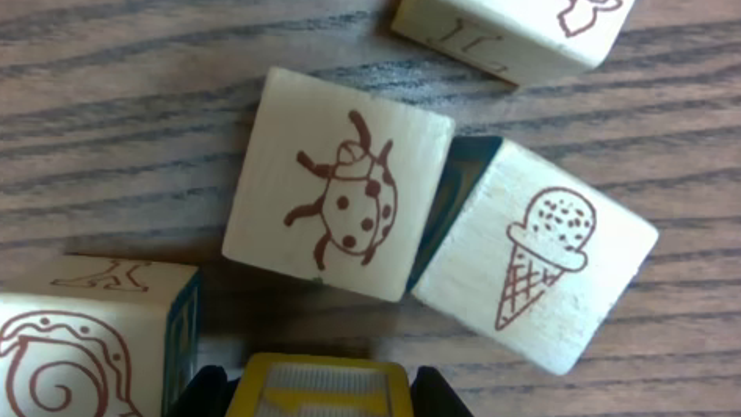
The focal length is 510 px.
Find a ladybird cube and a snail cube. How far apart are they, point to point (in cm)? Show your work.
Ladybird cube: at (347, 148), depth ≈ 7.7 cm
Snail cube: at (90, 325), depth ≈ 8.1 cm
Offset in the image plane ≈ 4.9 cm
Depth offset = 8.1 − 7.7 = 0.4 cm
Straight-line distance = √(offset in the image plane² + depth offset²) = √(4.9² + 0.4²) = 4.9 cm
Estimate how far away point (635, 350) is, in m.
0.114
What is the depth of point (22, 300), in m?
0.081
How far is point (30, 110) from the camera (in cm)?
10.5
